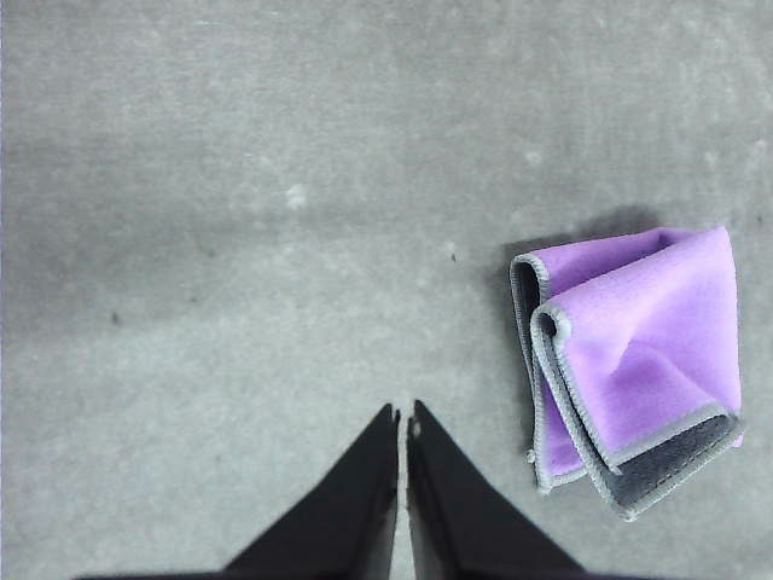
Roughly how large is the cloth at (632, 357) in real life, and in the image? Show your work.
Real span ≈ 13.2 cm
Edge pixels: (618, 237), (651, 504)
Span in pixels = sqrt((651 - 618)^2 + (504 - 237)^2) = 269 px
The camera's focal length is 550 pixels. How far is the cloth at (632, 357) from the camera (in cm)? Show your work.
Distance = focal length * real span / span in pixels = 550 * 13.2 / 269 = 27.0 cm
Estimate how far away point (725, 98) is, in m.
0.343
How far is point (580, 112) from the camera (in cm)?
30.2
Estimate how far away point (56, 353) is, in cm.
20.6
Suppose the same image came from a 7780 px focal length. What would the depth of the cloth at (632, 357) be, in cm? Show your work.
Distance = focal length * real span / span in pixels = 7780 * 13.2 / 269 = 381.8 cm
